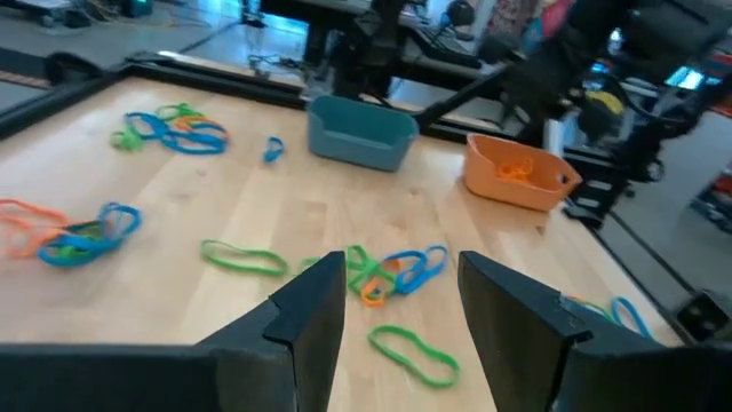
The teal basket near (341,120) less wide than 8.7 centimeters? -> No.
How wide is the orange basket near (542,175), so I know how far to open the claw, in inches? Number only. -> 6.1
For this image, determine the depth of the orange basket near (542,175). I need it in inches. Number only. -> 22.9
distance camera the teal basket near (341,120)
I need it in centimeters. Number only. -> 58.0
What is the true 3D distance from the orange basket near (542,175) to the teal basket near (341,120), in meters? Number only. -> 0.328
